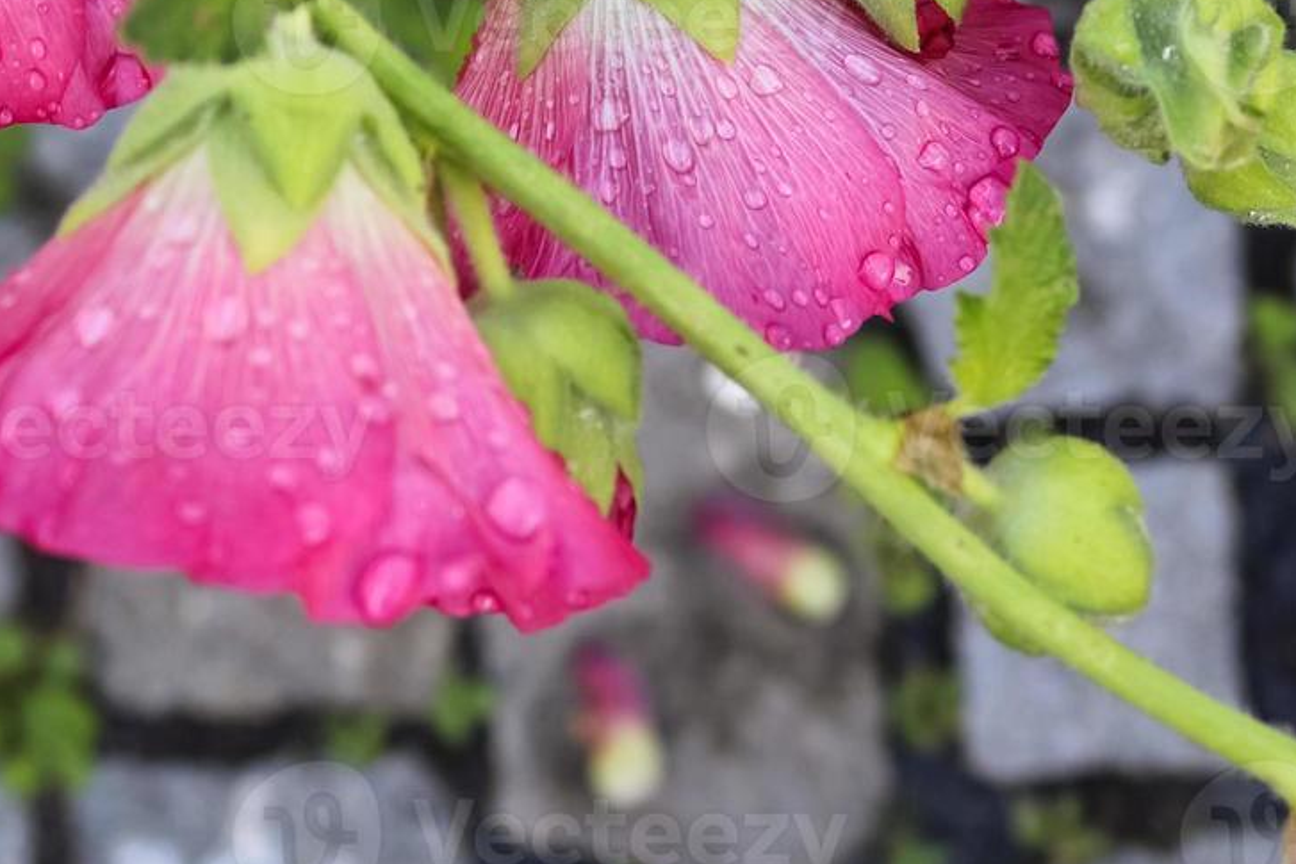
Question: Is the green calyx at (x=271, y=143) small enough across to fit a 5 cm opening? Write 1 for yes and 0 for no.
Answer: 1

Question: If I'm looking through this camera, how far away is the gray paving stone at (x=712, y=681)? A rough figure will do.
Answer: 95 cm

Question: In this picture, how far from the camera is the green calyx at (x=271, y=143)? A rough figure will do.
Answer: 34 cm

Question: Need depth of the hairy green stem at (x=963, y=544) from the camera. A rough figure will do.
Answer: 34 cm

